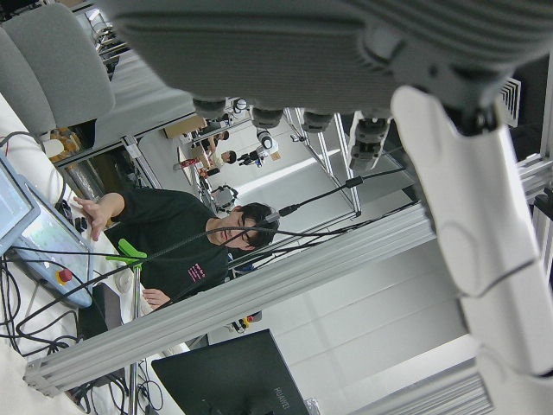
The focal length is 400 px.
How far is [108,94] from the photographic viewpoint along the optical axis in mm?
1603

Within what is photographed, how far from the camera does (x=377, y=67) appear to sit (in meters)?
0.08

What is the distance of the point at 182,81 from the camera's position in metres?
0.09

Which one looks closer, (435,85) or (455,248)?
(435,85)

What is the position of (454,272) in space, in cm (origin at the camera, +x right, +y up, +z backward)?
(4.6, -1.8, -10.5)

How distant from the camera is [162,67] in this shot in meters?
0.09

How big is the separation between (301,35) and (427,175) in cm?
4.2

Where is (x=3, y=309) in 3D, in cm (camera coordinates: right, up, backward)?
(-50.6, -19.1, -73.6)

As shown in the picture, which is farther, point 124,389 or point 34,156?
point 34,156

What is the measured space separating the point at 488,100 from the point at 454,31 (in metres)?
0.02

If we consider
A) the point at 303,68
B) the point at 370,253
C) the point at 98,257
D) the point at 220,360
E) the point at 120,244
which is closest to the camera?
the point at 303,68

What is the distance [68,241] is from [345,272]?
75.1cm

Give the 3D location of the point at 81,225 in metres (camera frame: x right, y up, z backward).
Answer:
(-0.550, -0.054, -1.119)

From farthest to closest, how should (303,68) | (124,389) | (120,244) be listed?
(120,244) > (124,389) > (303,68)

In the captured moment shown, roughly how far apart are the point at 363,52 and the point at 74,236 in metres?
1.11

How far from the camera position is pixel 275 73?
0.09 m

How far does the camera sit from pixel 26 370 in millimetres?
612

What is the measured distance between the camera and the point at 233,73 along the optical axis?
8.8 centimetres

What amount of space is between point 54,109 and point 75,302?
100.2 centimetres

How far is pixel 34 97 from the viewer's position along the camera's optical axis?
60.23 inches

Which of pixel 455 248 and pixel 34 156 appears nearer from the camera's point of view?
pixel 455 248

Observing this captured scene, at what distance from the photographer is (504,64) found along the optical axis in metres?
0.07

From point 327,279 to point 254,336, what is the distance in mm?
507
